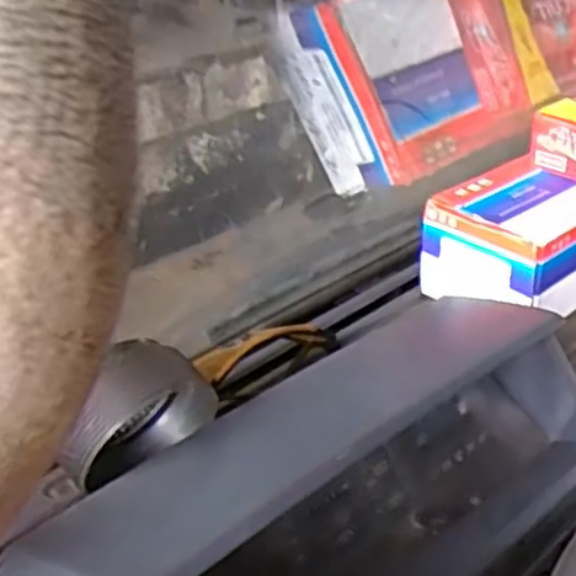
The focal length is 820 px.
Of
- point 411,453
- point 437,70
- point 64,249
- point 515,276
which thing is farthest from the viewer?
point 437,70

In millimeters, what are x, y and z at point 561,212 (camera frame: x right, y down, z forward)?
(230, -63, 672)

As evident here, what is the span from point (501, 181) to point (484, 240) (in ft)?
0.317

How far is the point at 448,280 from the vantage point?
0.710m

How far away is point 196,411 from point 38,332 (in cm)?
49.0

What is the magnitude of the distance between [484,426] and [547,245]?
0.495ft

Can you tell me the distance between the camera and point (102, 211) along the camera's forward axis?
81mm

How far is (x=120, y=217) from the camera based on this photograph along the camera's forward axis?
0.084 metres

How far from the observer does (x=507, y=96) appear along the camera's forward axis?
2.474ft

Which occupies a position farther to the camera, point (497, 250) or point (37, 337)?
point (497, 250)

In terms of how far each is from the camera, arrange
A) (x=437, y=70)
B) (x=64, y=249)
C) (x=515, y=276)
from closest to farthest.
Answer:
(x=64, y=249), (x=515, y=276), (x=437, y=70)

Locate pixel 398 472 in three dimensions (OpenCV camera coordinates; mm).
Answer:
(78, 130, 566)

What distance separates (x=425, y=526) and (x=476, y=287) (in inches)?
9.20

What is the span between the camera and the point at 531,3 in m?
0.761

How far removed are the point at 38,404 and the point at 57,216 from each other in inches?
0.85

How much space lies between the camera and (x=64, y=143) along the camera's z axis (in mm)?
76

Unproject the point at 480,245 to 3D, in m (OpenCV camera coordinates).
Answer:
(0.161, -0.035, 0.673)

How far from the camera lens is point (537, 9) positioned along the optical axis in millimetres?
762

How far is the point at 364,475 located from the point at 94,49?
1.677 feet

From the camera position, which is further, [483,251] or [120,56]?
[483,251]

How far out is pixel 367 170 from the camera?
75.5 centimetres

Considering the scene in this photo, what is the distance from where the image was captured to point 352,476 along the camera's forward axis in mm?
555
